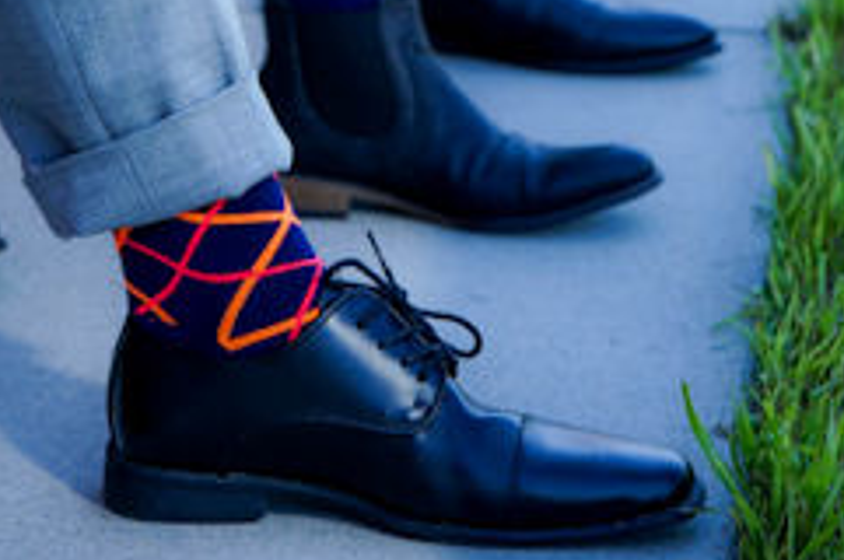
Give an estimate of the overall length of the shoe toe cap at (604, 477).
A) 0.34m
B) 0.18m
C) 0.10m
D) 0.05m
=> C
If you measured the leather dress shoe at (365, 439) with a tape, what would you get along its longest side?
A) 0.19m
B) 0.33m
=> B
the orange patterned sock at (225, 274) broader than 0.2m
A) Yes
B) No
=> B
